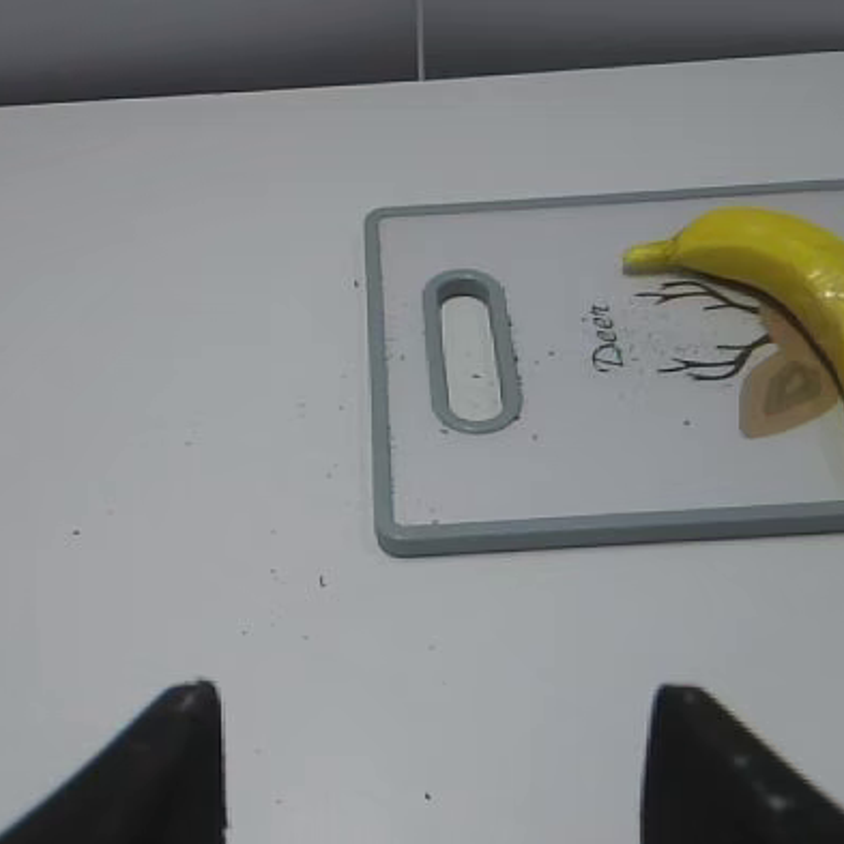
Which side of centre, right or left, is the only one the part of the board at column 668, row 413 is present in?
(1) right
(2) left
1
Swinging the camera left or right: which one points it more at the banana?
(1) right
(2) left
1
